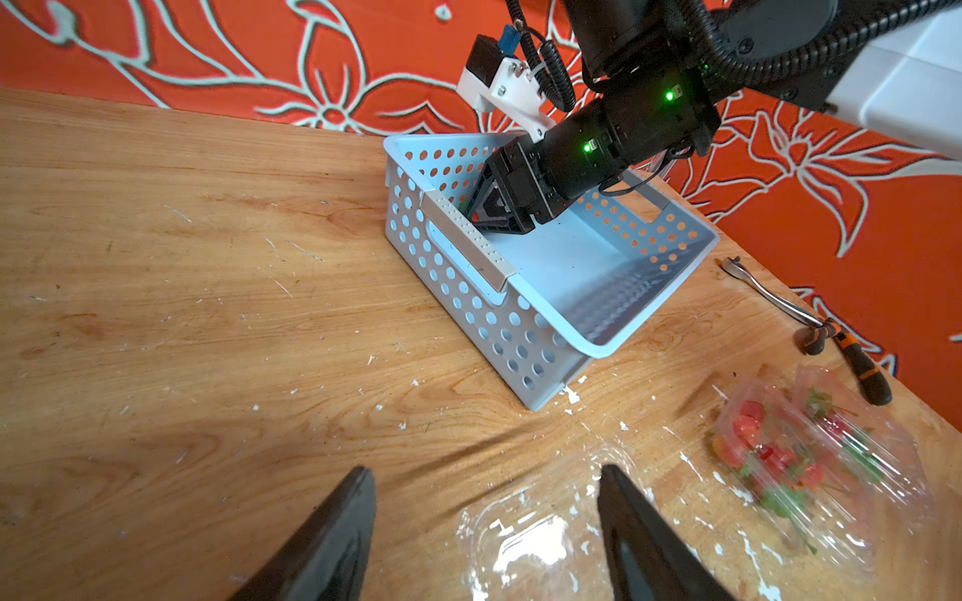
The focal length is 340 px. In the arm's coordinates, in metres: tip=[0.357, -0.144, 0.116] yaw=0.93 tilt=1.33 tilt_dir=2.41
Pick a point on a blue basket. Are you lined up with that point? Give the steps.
Blue basket: pixel (496, 278)
Spot straight below the gripper: (418, 567)
Offset right in the picture ≈ 0.015 m
Offset up in the picture ≈ 0.117 m
Picture right, in the arm's axes = (cos(yaw), sin(yaw)) = (cos(0.93), sin(0.93)) = (0.598, 0.802)
Picture up, in the arm's axes = (-sin(yaw), cos(yaw)) = (-0.802, 0.598)
Move = offset right × picture right + offset up × picture up = 0.015 × (0.598, 0.802) + 0.117 × (-0.802, 0.598) = (-0.085, 0.082) m
New position = tip + move = (0.357, -0.144) + (-0.085, 0.082) = (0.272, -0.062) m
Distance to move = √((-0.085)² + 0.082²) = 0.118 m
Lined up (within 0.02 m)? 0.118 ≥ 0.02, so no
